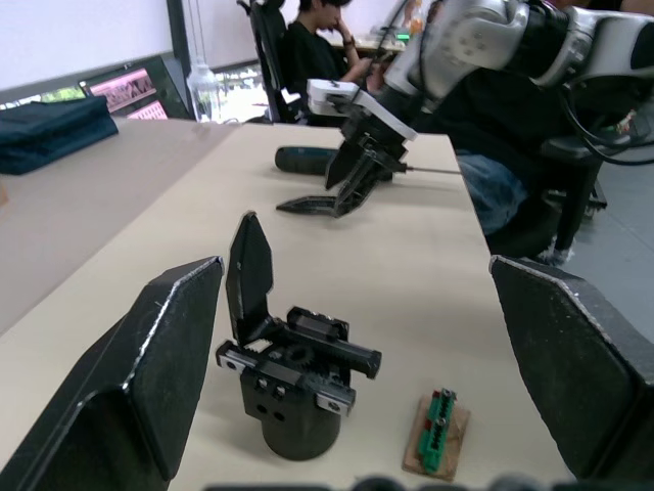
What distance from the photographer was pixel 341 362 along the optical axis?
215 mm

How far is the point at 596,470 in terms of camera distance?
0.217 feet

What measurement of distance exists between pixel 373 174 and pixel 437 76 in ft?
0.362

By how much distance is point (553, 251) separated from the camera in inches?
40.26

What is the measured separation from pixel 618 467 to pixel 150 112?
40.09 inches

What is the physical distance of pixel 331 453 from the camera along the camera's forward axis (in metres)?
0.229

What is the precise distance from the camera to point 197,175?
0.553 m

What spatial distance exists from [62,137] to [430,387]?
63.6 centimetres

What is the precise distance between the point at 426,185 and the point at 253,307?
38.1 centimetres

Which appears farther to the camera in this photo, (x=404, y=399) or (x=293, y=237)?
(x=293, y=237)

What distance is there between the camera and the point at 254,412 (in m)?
0.206

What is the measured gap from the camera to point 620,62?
0.322 metres

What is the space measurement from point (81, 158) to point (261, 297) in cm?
54.3

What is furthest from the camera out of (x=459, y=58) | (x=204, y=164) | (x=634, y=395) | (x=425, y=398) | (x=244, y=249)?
(x=204, y=164)

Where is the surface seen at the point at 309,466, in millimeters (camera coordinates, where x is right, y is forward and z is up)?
(-10, 222, -125)

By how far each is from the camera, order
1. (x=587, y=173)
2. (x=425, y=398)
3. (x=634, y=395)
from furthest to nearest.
(x=587, y=173) → (x=425, y=398) → (x=634, y=395)

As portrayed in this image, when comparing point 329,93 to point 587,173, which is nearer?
point 329,93

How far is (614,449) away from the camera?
63 mm

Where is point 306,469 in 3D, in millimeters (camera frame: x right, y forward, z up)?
(-11, 221, -125)

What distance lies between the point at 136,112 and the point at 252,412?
864 millimetres

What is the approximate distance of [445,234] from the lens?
0.432 m

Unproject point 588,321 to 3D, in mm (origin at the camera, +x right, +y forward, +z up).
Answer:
(44, 68, -14)
